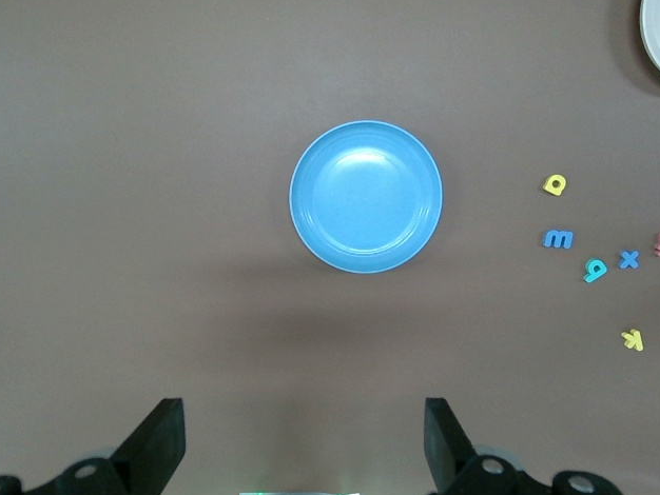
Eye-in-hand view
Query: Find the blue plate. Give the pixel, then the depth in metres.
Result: (366, 195), 0.542 m
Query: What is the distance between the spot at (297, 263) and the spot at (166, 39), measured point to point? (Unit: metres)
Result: 0.332 m
